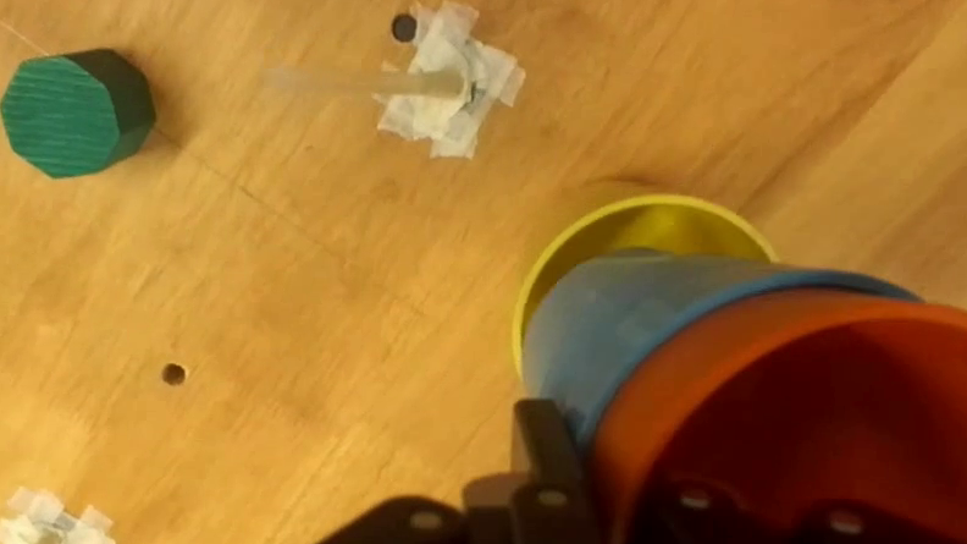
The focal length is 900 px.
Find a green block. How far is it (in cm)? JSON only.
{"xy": [77, 109], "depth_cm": 28.4}
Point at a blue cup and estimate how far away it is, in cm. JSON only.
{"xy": [636, 292], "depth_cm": 17.8}
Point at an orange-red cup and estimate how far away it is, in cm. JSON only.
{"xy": [825, 396], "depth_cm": 19.1}
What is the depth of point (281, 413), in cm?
36.1
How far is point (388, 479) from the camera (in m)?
0.369
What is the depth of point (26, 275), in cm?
34.7
